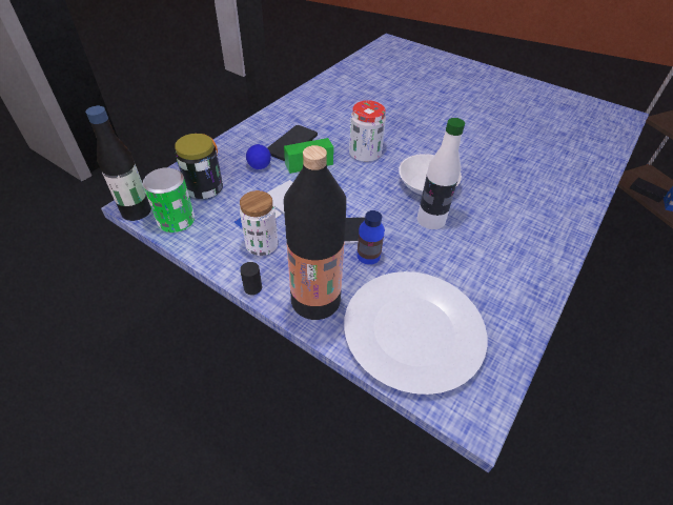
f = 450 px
**Give me the range from the camera to pixel x=137, y=303. [centimeters] Tell me briefly.**
It's 160.7 centimeters away.

**Of the phone near x=291, y=138 and pixel x=1, y=226, which has the smaller depth? Tell me briefly.**
The phone near x=291, y=138 is closer.

**Note to self: check how much farther pixel x=337, y=172 is from the camera than pixel x=345, y=243. [centimeters] Tell me briefly.**
Roughly 15.9 centimeters.

**the depth at pixel x=500, y=215 (centimeters)? Tell me briefly.**
Pixel x=500, y=215 sits about 95.6 centimeters away.

**Which is at a greater distance from the camera, pixel x=461, y=321 or pixel x=156, y=121? Tell me briefly.**
Pixel x=156, y=121, I'd say.

